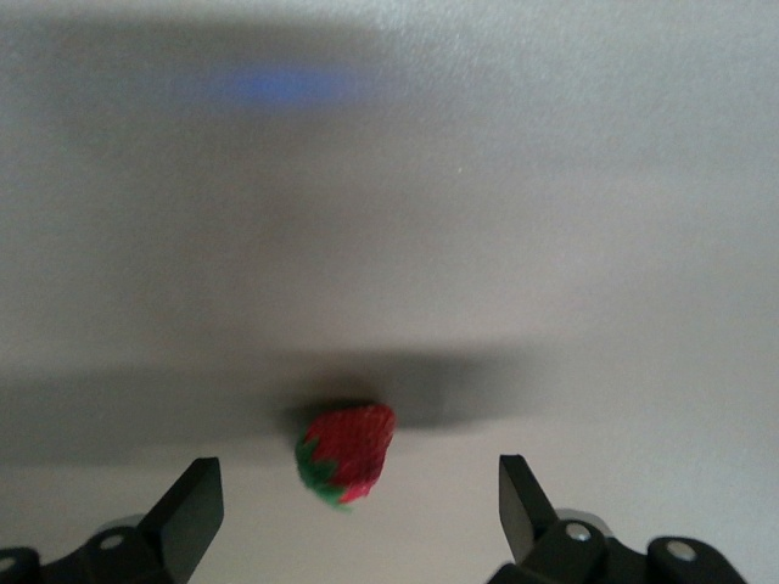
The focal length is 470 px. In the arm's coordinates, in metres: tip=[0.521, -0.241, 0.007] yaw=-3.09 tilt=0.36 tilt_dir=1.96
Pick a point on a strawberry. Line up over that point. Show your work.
Strawberry: pixel (342, 450)
Going straight down, the gripper lands at: (361, 465)
Offset right in the picture: about -0.006 m
Offset up in the picture: about 0.016 m
Picture right, in the arm's axes = (cos(yaw), sin(yaw)) = (cos(-3.09), sin(-3.09)) = (-0.999, -0.052)
Picture up, in the arm's axes = (-sin(yaw), cos(yaw)) = (0.052, -0.999)
Move = offset right * picture right + offset up * picture up = -0.006 * (-0.999, -0.052) + 0.016 * (0.052, -0.999) = (0.007, -0.016) m
Target = tip + move = (0.521, -0.241) + (0.007, -0.016) = (0.528, -0.257) m
Length of the move = sqrt(0.007^2 + (-0.016)^2) = 0.017 m
Already lined up (within 0.02 m)? 0.017 < 0.02, so yes
